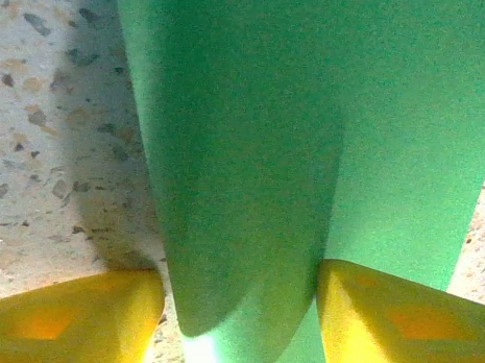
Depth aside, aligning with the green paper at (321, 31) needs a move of 0.6 in right and 2.2 in up.
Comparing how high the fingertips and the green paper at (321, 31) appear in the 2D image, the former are lower.
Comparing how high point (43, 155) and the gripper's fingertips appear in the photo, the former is higher.
